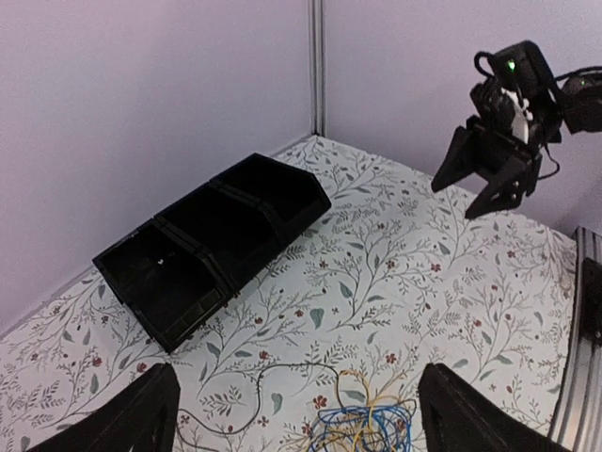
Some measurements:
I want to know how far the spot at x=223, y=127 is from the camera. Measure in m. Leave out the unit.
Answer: 0.647
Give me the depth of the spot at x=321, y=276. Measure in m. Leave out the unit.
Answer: 0.476
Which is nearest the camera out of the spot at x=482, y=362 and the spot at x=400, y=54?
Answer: spot at x=482, y=362
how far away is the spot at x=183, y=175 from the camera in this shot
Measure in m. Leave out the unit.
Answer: 0.620
